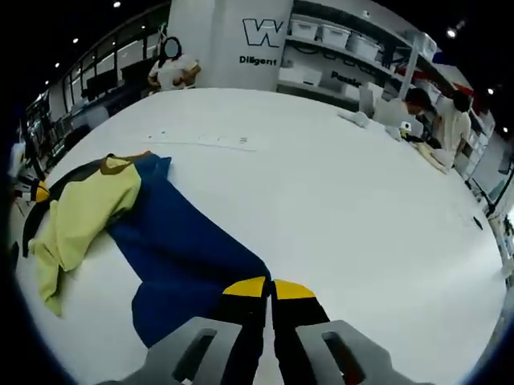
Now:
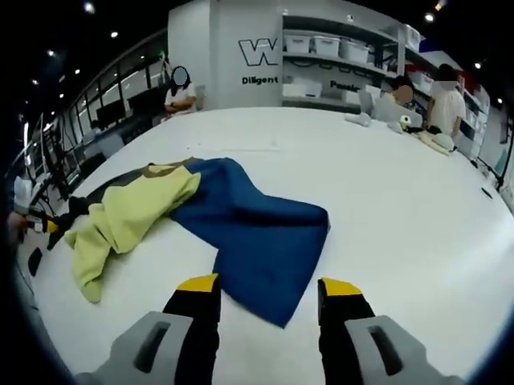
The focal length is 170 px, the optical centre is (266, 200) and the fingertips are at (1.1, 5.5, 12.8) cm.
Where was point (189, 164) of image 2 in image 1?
[140, 163]
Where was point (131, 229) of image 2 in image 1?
[72, 246]
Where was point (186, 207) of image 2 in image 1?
[123, 222]
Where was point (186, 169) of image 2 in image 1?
[135, 169]
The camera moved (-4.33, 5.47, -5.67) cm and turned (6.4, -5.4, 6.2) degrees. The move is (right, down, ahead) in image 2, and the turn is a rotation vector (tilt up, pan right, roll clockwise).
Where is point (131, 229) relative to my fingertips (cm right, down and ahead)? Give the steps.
Same point in image 1: (72, 246)
Lens distortion: too large to triangulate
Estimated depth ≈ 17.0 cm
Right of the camera ≈ -17.9 cm
Down from the camera ≈ 3.8 cm
Offset = (right, down, depth) - fingertips = (-17.9, 3.8, 17.0) - (1.1, 5.5, 12.8) = (-19.0, -1.7, 4.2) cm
Is that point where the fingertips would close? no
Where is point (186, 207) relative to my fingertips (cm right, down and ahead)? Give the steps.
Same point in image 1: (123, 222)
Lens distortion: too large to triangulate
Estimated depth ≈ 21.6 cm
Right of the camera ≈ -11.0 cm
Down from the camera ≈ 0.9 cm
Offset = (right, down, depth) - fingertips = (-11.0, 0.9, 21.6) - (1.1, 5.5, 12.8) = (-12.1, -4.6, 8.8) cm
Is that point where the fingertips would close? no
